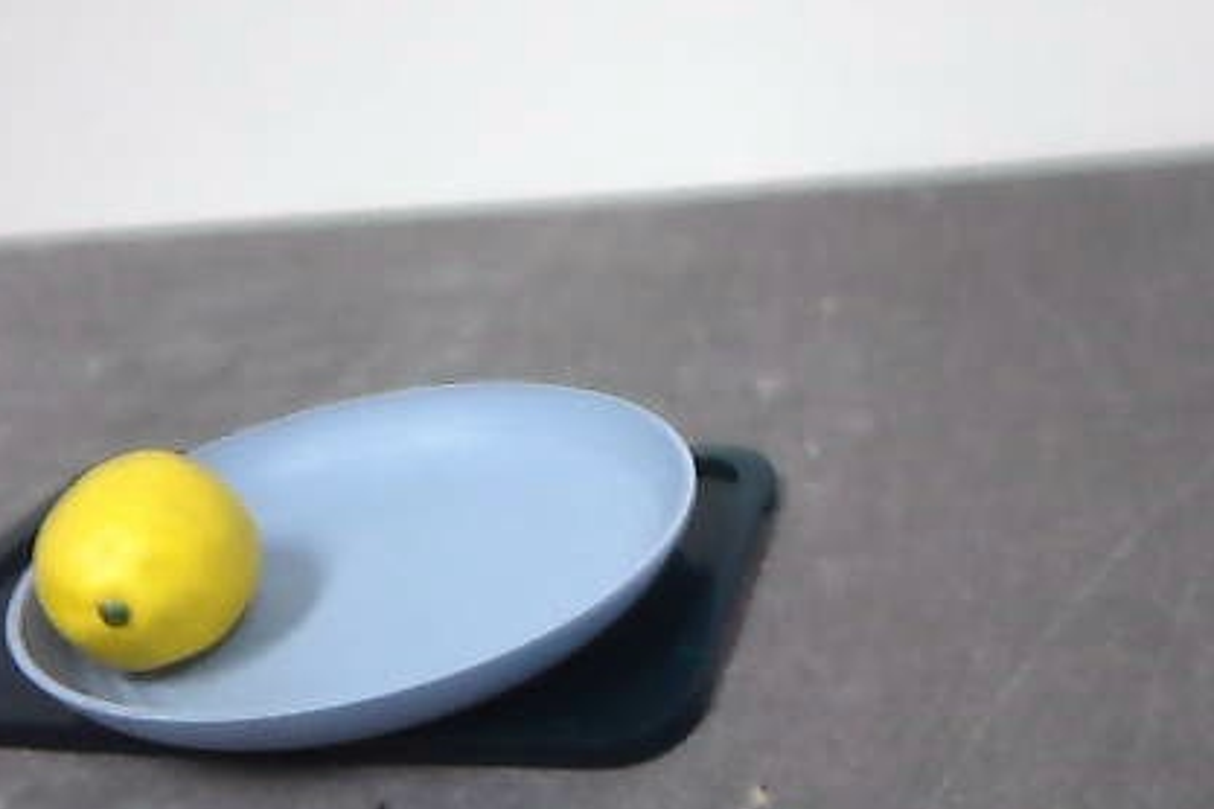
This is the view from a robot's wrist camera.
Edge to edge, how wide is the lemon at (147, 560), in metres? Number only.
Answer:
0.061
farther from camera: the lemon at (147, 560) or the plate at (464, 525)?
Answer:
plate
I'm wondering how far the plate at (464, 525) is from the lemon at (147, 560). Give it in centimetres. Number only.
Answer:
10.4
